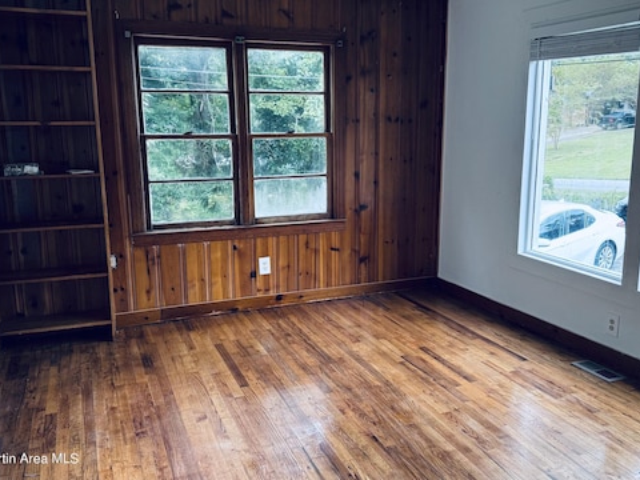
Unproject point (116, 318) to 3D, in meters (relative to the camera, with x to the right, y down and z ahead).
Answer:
(-1.44, 0.55, 4.04)

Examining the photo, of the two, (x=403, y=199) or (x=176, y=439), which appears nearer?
(x=176, y=439)

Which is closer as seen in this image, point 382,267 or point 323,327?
point 323,327

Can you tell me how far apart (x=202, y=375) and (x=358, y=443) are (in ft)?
3.72

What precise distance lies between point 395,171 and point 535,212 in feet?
4.14

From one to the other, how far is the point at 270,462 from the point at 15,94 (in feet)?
9.21

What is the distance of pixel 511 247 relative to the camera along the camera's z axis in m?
4.04

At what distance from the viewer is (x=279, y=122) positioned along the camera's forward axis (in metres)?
4.31

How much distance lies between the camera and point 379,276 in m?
4.86

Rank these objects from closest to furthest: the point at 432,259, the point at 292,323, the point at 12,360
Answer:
the point at 12,360 < the point at 292,323 < the point at 432,259

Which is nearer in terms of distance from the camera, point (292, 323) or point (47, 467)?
point (47, 467)

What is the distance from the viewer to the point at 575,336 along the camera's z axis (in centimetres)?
354

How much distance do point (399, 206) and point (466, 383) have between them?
1992 millimetres

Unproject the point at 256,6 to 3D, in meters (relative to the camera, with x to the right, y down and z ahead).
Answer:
(-0.46, -1.69, 4.09)

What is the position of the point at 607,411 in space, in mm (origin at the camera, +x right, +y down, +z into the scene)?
(1431, 853, 2798)

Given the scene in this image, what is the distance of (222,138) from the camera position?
4132 millimetres

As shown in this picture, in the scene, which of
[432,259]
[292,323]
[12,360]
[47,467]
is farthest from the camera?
[432,259]

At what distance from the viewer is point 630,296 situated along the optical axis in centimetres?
315

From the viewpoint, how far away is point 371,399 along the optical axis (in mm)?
2973

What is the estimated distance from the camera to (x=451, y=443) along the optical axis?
2541 millimetres

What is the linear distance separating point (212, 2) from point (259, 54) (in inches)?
18.6

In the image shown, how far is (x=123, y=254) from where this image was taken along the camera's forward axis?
13.1 ft

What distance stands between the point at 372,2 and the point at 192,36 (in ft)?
4.76
